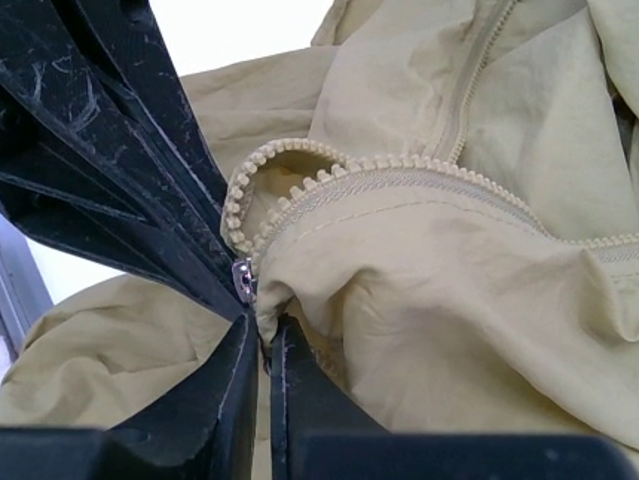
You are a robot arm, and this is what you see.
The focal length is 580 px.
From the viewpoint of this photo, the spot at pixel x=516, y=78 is 10.0 inches away.
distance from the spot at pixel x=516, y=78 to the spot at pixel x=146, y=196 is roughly 7.2 inches
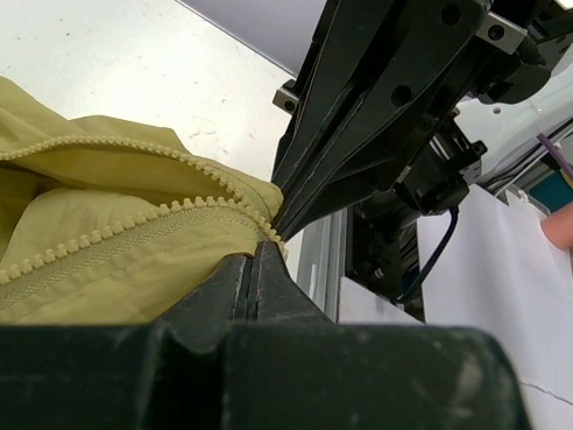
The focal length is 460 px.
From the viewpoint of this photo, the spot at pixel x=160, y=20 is 21.8 inches away.
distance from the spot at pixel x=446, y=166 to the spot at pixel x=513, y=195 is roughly 20.1 inches
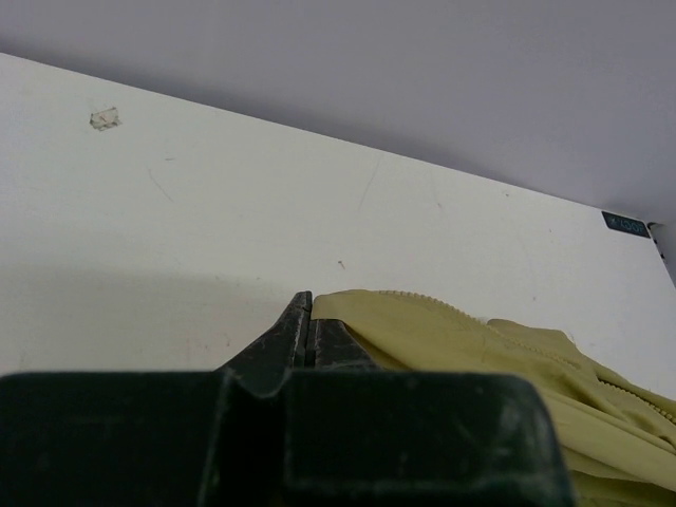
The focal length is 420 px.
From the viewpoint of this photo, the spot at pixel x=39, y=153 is 13.7 inches away.
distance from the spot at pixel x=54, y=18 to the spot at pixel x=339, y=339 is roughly 16.3 inches
